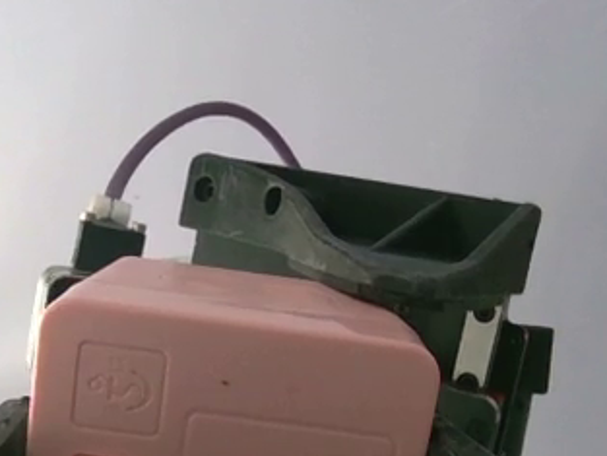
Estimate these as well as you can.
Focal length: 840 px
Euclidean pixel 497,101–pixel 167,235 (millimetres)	325
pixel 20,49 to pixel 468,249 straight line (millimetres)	694
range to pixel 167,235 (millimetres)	815
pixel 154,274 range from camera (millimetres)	142
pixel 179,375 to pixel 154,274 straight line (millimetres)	32
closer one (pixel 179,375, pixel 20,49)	pixel 179,375
